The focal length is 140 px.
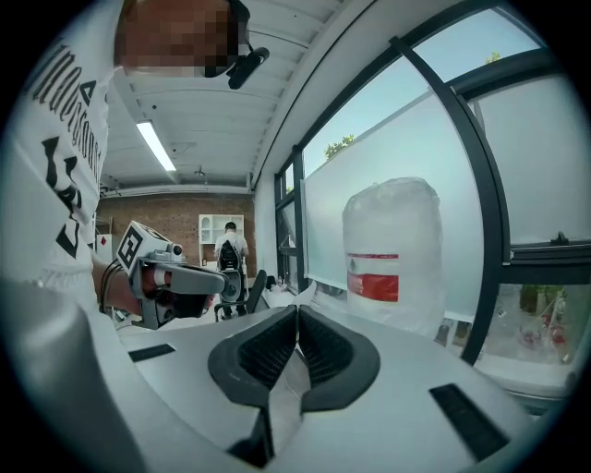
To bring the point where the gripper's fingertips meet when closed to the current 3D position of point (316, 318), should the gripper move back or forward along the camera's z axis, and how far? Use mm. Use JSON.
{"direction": "back", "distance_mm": 28}

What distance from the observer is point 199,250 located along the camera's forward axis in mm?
2763

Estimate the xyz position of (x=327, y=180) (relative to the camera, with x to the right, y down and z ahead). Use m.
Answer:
(0.298, -0.586, 1.346)

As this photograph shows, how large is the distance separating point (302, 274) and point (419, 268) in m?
1.649

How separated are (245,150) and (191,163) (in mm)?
1211

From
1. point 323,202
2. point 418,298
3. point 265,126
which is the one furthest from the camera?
point 265,126

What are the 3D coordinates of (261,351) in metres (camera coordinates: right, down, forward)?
(-0.019, 0.061, 0.061)

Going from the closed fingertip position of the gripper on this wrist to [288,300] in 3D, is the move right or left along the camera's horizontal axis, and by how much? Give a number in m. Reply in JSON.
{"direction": "left", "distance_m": 0.135}

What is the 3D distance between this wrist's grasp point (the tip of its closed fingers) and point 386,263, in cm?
23.1

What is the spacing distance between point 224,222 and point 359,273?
328.3cm

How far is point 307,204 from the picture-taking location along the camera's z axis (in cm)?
174.1

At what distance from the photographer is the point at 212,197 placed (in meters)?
3.044

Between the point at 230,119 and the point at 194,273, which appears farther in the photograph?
the point at 230,119

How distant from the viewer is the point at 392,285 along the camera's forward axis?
0.776 feet

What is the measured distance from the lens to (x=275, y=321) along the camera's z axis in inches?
3.05

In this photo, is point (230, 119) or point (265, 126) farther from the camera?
point (265, 126)

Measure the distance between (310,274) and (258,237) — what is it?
1781mm

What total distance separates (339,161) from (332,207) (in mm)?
438

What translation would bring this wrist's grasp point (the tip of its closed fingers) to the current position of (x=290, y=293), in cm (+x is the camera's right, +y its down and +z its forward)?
(-12.2, 86.3, 209.5)

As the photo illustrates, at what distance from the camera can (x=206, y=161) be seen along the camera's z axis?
2239 mm

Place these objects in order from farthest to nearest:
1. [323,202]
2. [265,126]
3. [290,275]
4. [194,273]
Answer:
[290,275] > [265,126] > [323,202] > [194,273]

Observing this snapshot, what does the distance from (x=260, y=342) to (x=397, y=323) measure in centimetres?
30.3

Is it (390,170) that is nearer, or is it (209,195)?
(390,170)

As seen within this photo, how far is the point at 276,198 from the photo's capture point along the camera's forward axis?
268.3cm

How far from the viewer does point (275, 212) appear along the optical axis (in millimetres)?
2693

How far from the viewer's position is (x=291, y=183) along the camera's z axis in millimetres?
2258

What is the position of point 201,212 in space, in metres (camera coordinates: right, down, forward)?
(-2.316, -0.622, 2.924)
